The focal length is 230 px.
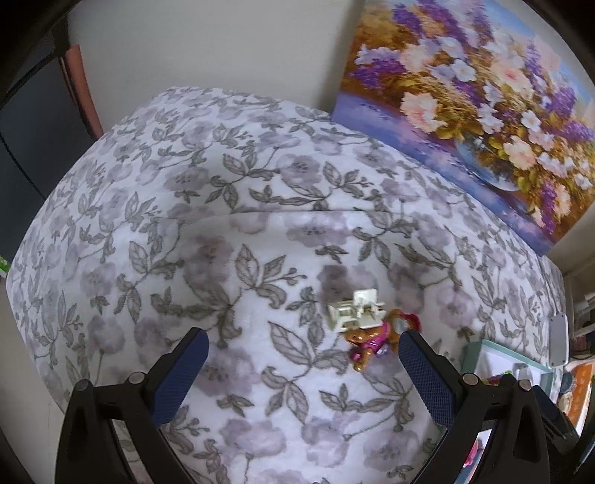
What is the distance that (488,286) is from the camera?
0.884 feet

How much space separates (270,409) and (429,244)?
285mm

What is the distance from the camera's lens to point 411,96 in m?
0.277

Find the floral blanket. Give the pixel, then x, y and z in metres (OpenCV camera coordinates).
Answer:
(223, 238), at (-0.090, -0.027, 0.255)

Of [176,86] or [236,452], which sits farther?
[176,86]

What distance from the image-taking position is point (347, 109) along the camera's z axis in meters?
0.349

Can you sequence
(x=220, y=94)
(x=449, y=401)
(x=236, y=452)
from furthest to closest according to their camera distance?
(x=220, y=94), (x=236, y=452), (x=449, y=401)

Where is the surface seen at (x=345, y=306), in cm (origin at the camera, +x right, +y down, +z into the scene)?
(4.2, 4.1, 20.9)

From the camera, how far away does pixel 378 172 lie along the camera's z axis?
13.02 inches

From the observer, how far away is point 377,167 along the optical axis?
335 mm

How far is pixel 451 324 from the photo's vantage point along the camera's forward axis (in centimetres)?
24.1

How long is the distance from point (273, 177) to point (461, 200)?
33.9 cm

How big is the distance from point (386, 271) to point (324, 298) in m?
0.084

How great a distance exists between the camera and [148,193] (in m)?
0.273

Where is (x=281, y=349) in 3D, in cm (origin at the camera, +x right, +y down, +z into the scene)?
(-2.0, 8.6, 21.5)

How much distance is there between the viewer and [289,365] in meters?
0.210

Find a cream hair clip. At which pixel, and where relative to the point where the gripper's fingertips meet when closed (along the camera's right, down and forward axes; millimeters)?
(355, 310), offset (49, 8, 66)

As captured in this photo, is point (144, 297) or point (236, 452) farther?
point (144, 297)

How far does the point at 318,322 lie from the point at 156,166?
34.1 cm
